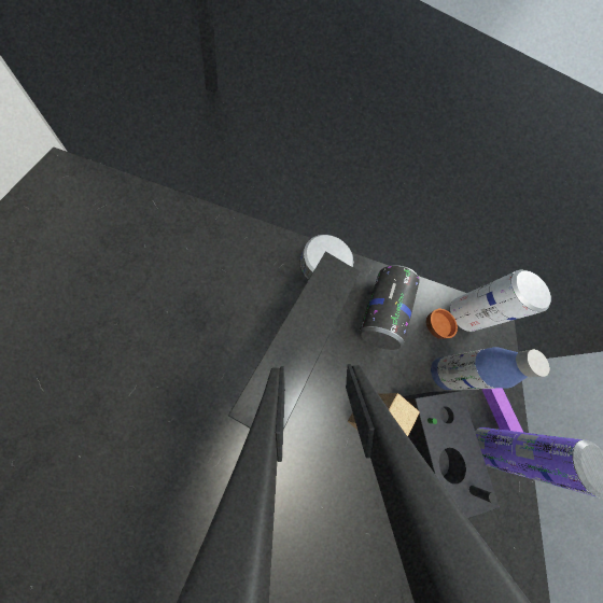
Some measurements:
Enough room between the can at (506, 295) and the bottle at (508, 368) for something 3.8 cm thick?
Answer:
Yes.
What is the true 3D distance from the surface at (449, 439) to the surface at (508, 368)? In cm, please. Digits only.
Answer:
11.5
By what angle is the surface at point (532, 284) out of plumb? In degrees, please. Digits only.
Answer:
90
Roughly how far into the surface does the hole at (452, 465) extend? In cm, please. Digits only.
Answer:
2.7
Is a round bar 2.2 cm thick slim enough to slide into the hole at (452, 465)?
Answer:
Yes.
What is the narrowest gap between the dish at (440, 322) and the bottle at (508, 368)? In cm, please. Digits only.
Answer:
3.1
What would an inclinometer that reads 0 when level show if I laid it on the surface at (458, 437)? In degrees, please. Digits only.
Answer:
0
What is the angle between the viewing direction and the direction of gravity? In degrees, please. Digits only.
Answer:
25
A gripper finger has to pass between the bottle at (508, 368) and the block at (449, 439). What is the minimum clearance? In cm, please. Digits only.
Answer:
1.3
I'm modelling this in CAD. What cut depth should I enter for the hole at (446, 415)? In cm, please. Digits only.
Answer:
1.0
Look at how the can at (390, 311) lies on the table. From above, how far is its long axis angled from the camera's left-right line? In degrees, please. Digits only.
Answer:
66
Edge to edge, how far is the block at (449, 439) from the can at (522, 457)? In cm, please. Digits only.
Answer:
3.5
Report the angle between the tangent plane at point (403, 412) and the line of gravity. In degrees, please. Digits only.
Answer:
90
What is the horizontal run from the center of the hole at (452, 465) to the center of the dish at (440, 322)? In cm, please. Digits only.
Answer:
21.2
